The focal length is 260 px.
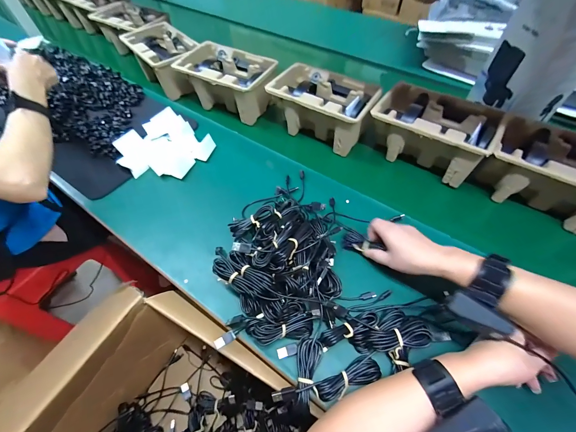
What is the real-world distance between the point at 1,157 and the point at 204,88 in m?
0.42

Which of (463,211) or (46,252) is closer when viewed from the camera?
(463,211)

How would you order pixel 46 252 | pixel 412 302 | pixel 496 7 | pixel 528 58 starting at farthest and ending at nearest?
pixel 496 7, pixel 46 252, pixel 528 58, pixel 412 302

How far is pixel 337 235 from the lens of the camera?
0.47 meters

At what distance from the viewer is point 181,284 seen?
439mm

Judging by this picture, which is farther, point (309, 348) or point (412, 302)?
point (412, 302)

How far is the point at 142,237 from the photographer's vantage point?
0.49 m

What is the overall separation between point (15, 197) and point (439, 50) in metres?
1.06

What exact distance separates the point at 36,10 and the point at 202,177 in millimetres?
1295

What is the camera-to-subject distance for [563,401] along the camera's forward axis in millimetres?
332

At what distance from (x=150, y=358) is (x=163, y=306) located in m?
0.26

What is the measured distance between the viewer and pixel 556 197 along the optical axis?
1.611 feet

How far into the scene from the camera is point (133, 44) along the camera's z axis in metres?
0.70

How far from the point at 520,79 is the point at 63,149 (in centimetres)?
99.7

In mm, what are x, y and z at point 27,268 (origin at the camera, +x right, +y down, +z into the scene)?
(-692, 139, 705)

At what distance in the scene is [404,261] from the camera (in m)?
0.38

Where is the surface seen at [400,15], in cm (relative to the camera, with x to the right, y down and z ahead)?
(73.7, -130.5, 172.2)

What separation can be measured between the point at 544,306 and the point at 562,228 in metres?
0.30

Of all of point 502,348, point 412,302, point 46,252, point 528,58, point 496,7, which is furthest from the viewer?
point 496,7

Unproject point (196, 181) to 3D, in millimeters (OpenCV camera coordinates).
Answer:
(-200, -76, 578)

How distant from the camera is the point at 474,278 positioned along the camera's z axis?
0.33 m

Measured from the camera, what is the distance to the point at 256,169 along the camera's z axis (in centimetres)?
58.8

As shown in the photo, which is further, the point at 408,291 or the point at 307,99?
the point at 307,99
